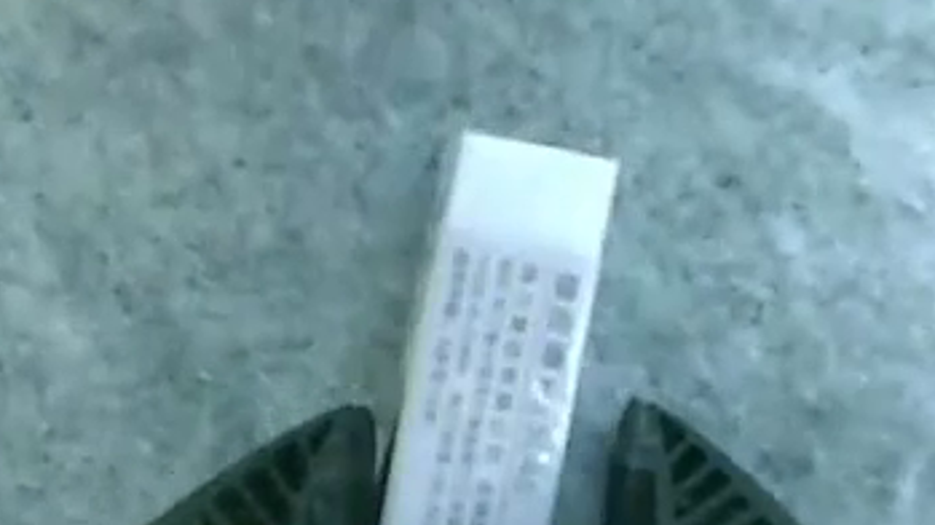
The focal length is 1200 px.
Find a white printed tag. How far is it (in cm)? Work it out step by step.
Location: (486, 462)
Opposite edges: (391, 456), (554, 487)
Span in pixels = √((554 - 391)² + (487 - 456)²) = 166 px
True span ≈ 1.6 cm
Depth = focal length · true span / span in pixels = 1200 · 1.6 / 166 = 11.6 cm
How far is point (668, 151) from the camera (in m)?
0.124
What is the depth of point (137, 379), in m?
0.132
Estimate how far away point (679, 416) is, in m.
0.121
